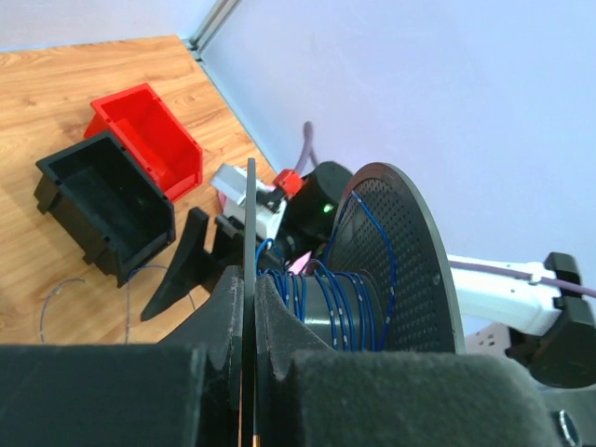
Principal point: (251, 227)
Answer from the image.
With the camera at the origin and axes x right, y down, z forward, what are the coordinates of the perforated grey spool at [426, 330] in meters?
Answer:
(0.057, 0.033, 0.131)
